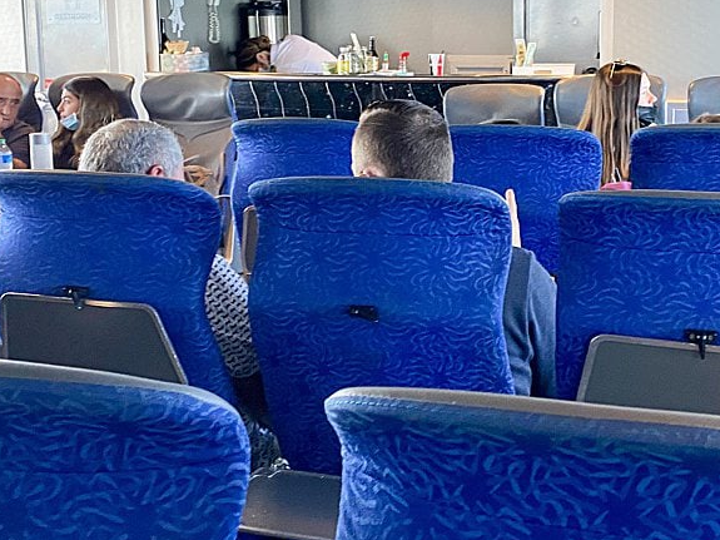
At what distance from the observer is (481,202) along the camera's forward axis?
1.91 meters

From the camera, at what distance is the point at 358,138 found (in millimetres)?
2736

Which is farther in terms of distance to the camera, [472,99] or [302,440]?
[472,99]

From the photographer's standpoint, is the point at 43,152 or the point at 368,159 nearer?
the point at 368,159

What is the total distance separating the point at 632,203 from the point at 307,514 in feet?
2.72

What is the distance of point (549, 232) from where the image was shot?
11.6 ft

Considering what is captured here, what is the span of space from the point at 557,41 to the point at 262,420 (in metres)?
7.35

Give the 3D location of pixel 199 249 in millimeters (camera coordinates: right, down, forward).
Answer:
(-330, -44, 2185)

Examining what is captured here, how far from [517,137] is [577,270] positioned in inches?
62.2

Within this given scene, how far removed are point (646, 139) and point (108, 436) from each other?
2548 millimetres

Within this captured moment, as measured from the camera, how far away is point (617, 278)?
191 cm

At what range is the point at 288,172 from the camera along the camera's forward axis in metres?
4.02

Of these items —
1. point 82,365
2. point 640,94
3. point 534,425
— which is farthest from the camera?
point 640,94

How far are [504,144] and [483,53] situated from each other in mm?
6596

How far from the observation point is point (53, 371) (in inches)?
38.0

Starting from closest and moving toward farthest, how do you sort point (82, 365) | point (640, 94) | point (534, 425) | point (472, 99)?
point (534, 425), point (82, 365), point (640, 94), point (472, 99)

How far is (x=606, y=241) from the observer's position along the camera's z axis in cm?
189

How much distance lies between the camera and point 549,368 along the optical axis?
241 centimetres

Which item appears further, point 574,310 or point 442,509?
point 574,310

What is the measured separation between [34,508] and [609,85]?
3.46 m

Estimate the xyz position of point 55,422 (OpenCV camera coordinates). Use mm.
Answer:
(-267, 133, 951)

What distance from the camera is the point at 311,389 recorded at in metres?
2.18

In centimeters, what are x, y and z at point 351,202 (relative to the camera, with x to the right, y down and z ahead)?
(-2, -13, 202)
